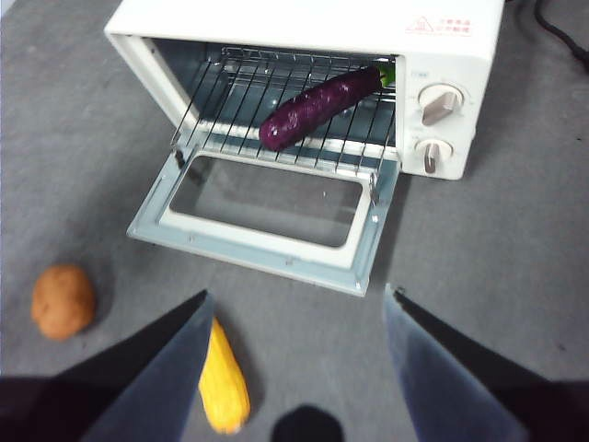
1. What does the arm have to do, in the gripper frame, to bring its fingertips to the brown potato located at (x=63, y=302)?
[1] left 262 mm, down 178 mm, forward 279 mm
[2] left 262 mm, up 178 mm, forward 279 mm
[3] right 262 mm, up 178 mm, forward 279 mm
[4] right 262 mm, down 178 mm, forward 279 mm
[1]
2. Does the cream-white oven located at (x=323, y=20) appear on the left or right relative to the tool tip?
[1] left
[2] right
[2]
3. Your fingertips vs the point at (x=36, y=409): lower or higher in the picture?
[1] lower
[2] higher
[2]
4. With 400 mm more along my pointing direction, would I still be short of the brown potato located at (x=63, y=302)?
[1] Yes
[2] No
[2]
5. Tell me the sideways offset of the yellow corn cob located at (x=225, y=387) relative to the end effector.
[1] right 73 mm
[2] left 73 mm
[2]
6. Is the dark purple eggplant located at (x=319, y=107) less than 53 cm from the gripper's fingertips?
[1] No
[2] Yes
[2]
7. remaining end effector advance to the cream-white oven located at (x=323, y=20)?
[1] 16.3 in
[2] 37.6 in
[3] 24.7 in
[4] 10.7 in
[4]
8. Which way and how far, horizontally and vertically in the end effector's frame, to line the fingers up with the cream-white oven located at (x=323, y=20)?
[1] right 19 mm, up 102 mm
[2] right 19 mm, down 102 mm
[1]
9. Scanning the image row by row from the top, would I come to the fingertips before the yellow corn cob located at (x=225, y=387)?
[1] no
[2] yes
[2]
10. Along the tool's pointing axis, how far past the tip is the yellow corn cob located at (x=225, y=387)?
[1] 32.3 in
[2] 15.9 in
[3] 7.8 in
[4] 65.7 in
[3]
